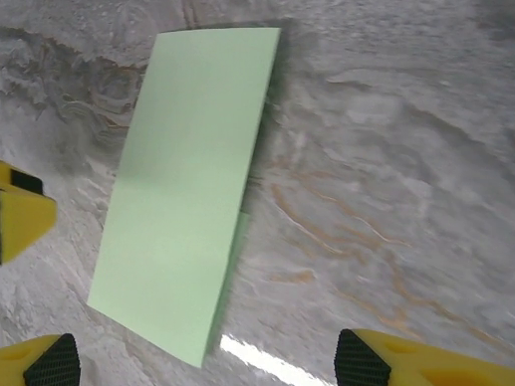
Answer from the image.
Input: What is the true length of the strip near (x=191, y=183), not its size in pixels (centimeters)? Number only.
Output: 20.0
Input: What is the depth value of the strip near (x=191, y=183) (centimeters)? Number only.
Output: 23.7
